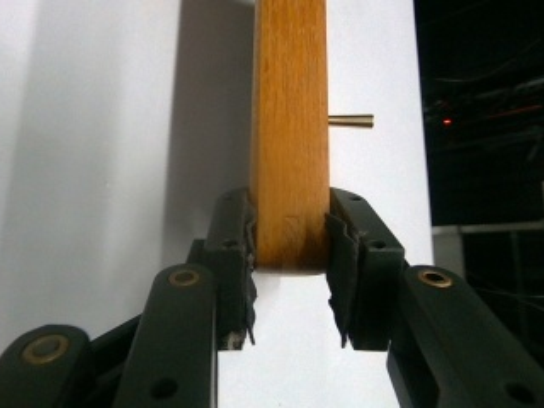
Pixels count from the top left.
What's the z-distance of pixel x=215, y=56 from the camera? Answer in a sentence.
Pixel x=215, y=56 sits about 19.7 cm away.
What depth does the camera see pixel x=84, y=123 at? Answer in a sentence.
The depth is 13.6 cm.
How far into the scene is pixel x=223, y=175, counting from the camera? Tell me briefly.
Depth: 19.2 cm.
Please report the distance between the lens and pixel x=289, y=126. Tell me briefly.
10.2 cm from the camera.
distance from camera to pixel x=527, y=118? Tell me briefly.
Roughly 184.1 cm from the viewpoint.
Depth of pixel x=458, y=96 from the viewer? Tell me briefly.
About 194.4 cm.
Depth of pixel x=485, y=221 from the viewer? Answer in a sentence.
I'd estimate 176.9 cm.
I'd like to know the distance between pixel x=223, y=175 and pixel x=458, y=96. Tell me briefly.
207.7 cm
